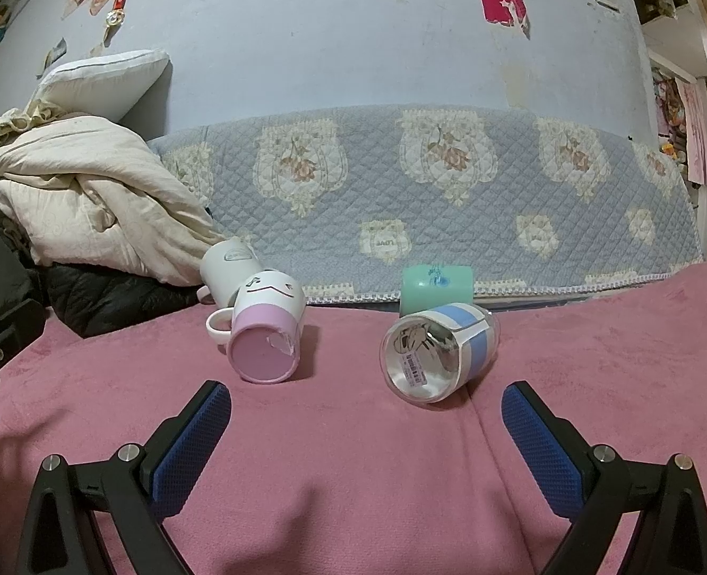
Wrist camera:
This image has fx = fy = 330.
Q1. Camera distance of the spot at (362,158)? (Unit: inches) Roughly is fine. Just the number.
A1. 23

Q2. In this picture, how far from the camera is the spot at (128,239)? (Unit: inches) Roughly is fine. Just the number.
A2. 15

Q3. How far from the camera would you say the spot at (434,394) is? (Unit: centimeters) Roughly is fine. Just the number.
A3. 25

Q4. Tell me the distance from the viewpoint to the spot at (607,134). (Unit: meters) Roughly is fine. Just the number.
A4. 0.52

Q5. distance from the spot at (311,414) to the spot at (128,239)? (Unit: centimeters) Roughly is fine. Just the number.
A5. 36

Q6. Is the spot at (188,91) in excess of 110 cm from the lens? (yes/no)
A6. No.

